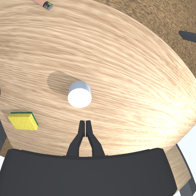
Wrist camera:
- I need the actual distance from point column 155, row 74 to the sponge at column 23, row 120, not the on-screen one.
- Approx. 397 mm.
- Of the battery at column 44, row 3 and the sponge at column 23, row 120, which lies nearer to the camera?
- The battery.
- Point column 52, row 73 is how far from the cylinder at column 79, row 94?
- Approx. 78 mm.
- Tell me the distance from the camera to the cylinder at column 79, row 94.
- Approx. 201 mm.
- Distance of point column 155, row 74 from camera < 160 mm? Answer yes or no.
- No.
